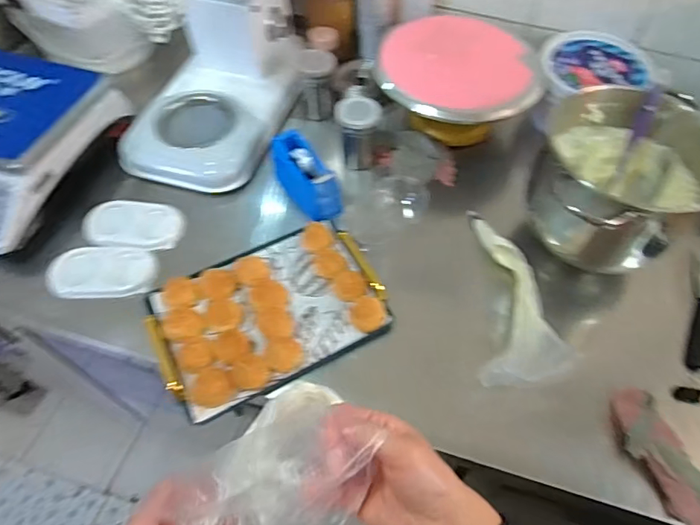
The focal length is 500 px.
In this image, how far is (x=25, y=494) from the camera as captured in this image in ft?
4.282

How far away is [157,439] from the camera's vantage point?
1.337m

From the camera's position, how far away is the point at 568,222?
0.672 m

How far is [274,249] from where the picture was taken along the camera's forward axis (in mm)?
780

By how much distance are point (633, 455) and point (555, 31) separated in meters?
0.737

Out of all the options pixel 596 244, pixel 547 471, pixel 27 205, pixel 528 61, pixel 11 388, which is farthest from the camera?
pixel 11 388

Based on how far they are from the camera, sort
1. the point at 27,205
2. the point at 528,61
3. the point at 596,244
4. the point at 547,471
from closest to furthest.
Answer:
the point at 547,471 → the point at 596,244 → the point at 27,205 → the point at 528,61

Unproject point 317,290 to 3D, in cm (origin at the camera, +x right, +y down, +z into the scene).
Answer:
(-4.5, 4.2, 73.7)

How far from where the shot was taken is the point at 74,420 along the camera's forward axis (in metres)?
1.358

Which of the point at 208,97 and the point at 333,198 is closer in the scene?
the point at 333,198

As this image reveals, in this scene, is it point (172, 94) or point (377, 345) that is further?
point (172, 94)

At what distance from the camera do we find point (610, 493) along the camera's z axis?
22.77 inches

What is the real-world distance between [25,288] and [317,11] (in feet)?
2.297

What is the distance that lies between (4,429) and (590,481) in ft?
4.716

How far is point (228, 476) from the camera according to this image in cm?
32.9

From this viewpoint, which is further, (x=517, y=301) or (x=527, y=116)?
(x=527, y=116)

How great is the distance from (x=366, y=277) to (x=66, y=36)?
683mm

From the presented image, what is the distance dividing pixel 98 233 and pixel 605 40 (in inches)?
36.59

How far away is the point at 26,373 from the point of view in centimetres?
134.4

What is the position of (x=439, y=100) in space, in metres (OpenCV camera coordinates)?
(0.190, -0.338, 1.027)

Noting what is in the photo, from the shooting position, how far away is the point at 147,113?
896 mm

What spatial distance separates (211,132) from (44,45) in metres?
0.356

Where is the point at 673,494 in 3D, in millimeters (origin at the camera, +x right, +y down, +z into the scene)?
(388, 278, 558)
